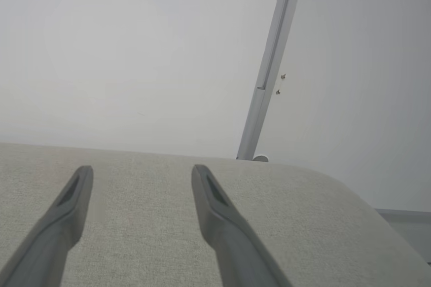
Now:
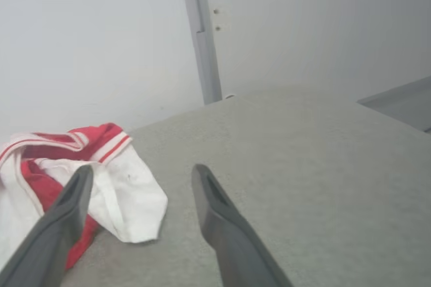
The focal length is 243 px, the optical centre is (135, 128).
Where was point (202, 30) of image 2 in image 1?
[263, 88]
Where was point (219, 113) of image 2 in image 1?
[259, 176]
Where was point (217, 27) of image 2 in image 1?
[277, 91]
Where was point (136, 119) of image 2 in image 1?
[168, 143]
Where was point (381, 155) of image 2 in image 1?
[404, 283]
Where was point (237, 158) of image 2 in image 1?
[270, 231]
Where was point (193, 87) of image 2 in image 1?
[233, 135]
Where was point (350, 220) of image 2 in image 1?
out of view
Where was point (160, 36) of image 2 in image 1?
[223, 78]
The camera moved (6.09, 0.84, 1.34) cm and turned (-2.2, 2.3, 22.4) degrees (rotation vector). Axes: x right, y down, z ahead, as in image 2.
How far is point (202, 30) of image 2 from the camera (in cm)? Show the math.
In image 1: (263, 88)
Lens distortion: small
Corrected for the turn = (263, 88) rotated by (2.2, -2.3, -22.4) degrees = (226, 36)
Parallax in x = 226 − 202 = 24 px
Pixels from centre = 226 − 135 = 91 px
Depth = (focal length × move right − pixels from centre × move ahead) ÷ parallax = (243 × 6.09 − 91 × 1.34) ÷ 24 = (1479.87 − 121.94) ÷ 24 = 1357.93 ÷ 24 = 56.6 cm
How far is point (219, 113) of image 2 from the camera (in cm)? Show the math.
In image 1: (259, 176)
Lens distortion: small
Corrected for the turn = (259, 176) rotated by (2.2, -2.3, -22.4) degrees = (254, 118)
Parallax in x = 254 − 219 = 35 px
Pixels from centre = 254 − 135 = 119 px
Depth = (focal length × move right − pixels from centre × move ahead) ÷ parallax = (243 × 6.09 − 119 × 1.34) ÷ 35 = (1479.87 − 159.46) ÷ 35 = 1320.41 ÷ 35 = 37.7 cm
